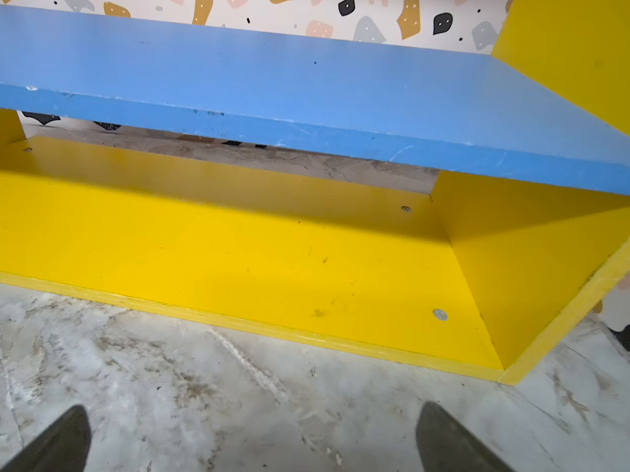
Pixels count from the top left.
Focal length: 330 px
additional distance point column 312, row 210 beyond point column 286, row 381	0.12 m
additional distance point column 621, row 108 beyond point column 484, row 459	0.11 m
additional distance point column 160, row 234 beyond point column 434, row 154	0.12 m
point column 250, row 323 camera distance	0.22 m
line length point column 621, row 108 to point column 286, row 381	0.22 m
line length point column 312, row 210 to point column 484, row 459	0.26 m
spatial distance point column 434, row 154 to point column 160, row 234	0.22 m
